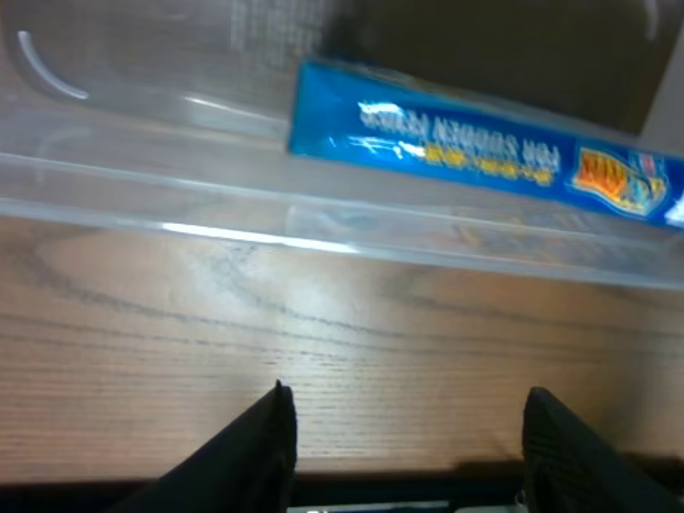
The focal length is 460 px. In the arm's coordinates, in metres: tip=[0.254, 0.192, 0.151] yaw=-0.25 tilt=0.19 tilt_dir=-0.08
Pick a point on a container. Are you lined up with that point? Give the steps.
Container: pixel (126, 93)
Going straight down, the gripper lands at: (352, 201)
Offset right in the picture ≈ -0.099 m
Offset up in the picture ≈ 0.056 m
Picture right, in the arm's axes = (cos(yaw), sin(yaw)) = (cos(-0.25), sin(-0.25)) = (0.969, -0.247)
Picture up, in the arm's axes = (-sin(yaw), cos(yaw)) = (0.247, 0.969)
Move = offset right × picture right + offset up × picture up = -0.099 × (0.969, -0.247) + 0.056 × (0.247, 0.969) = (-0.082, 0.079) m
Goal = tip + move = (0.254, 0.192) + (-0.082, 0.079) = (0.172, 0.271) m
Distance to move = √((-0.082)² + 0.079²) = 0.114 m
Lined up (within 0.02 m)? 0.114 ≥ 0.02, so no
